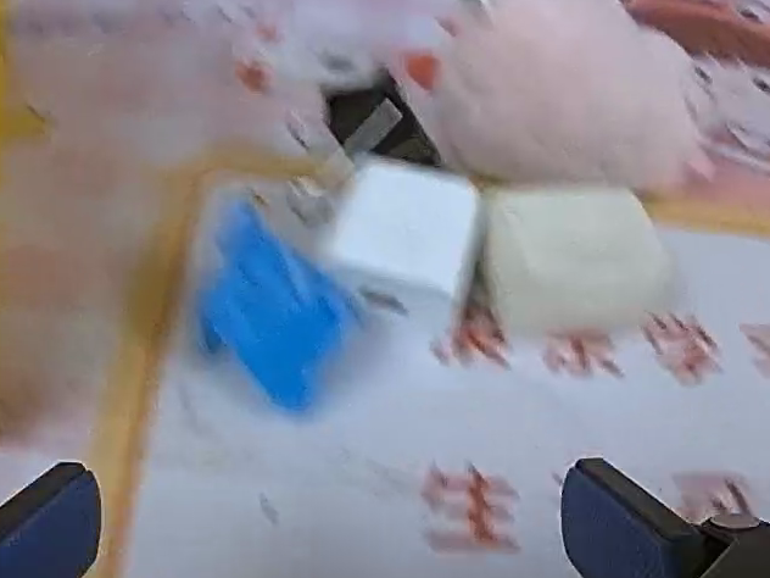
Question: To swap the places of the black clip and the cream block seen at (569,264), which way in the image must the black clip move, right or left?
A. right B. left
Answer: A

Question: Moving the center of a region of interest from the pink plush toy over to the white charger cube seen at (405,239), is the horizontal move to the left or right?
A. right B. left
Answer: B

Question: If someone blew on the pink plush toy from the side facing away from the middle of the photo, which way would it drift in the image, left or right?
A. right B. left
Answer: B

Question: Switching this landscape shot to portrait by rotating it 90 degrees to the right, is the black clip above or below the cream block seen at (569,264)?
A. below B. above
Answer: B

